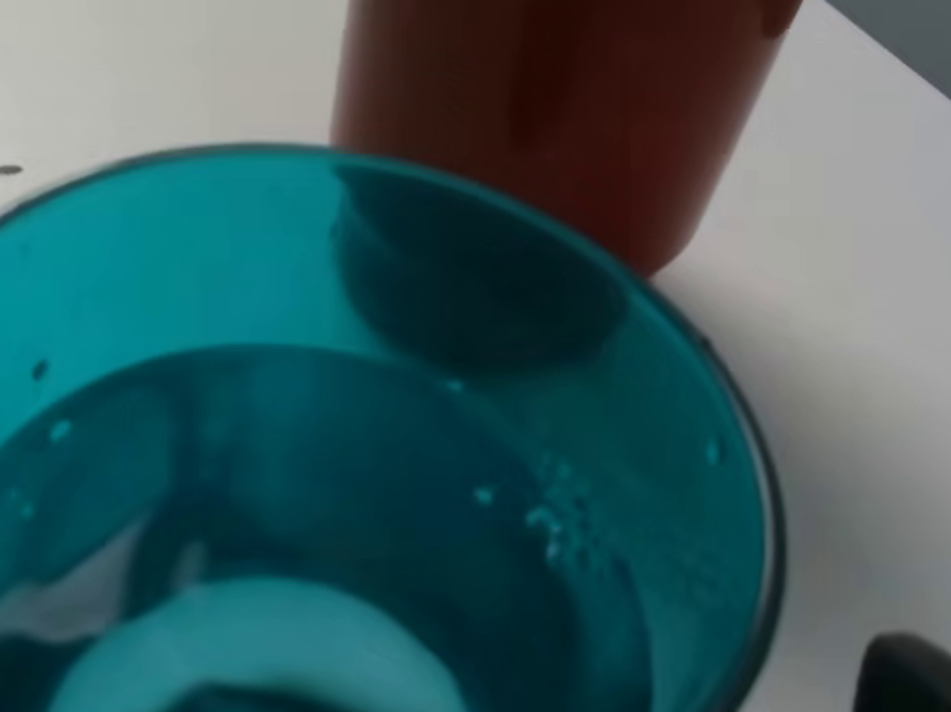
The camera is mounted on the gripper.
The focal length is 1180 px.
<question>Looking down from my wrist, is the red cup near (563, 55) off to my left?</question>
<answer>no</answer>
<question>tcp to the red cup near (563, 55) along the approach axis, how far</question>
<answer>approx. 3.5 inches</answer>
